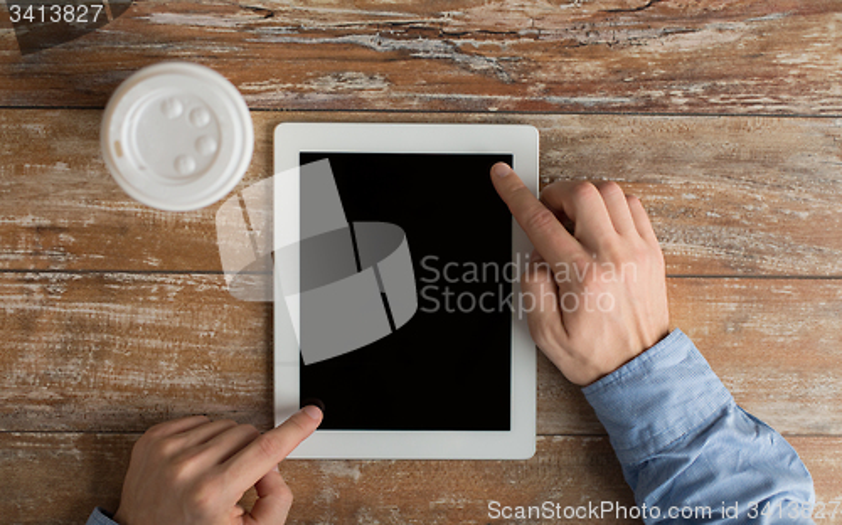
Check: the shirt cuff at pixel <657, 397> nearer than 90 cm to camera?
Yes
